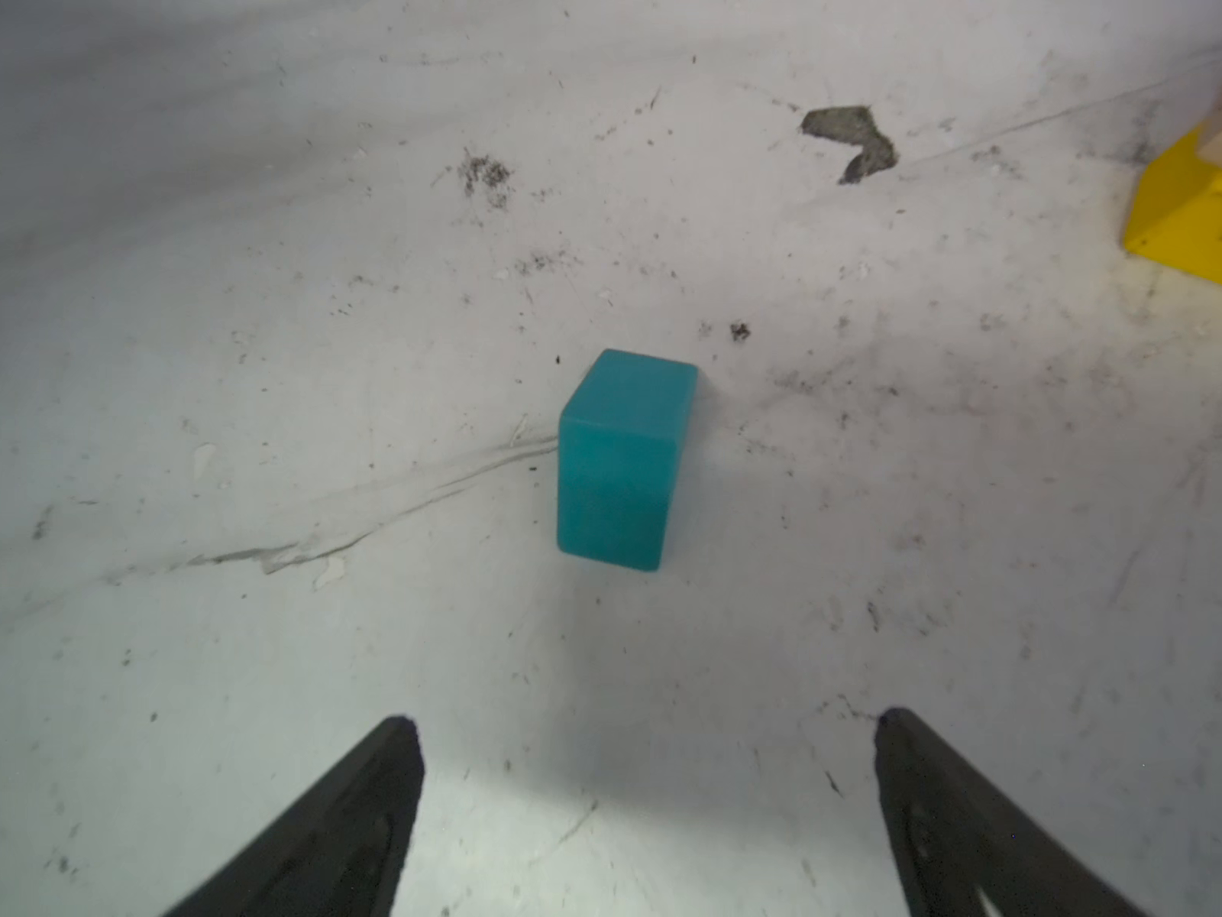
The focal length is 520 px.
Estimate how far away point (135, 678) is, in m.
0.146
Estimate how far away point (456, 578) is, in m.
0.147
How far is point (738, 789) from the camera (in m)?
0.132
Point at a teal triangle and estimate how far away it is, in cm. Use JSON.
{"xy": [620, 461], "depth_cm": 12.6}
